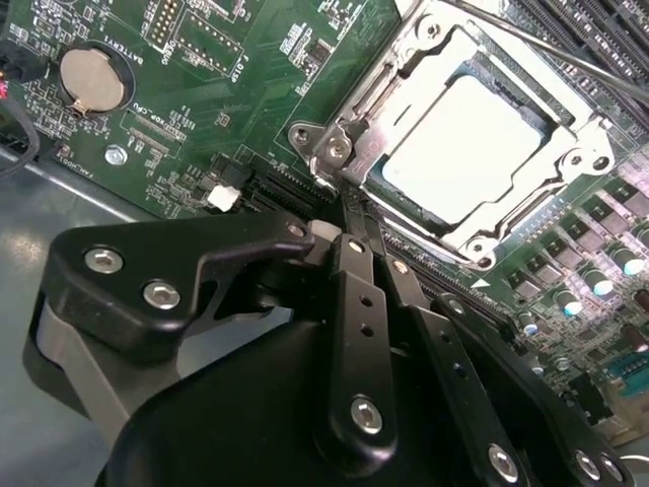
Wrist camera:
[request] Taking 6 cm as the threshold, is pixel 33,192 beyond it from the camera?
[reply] yes
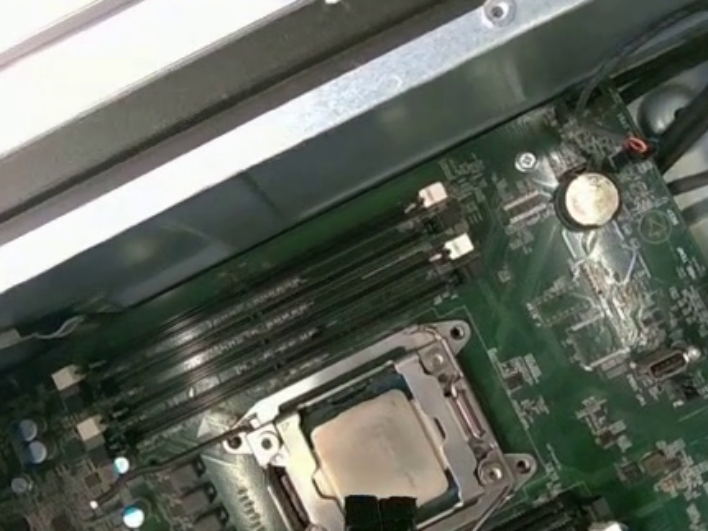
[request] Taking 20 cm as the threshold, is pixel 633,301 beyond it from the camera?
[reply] yes
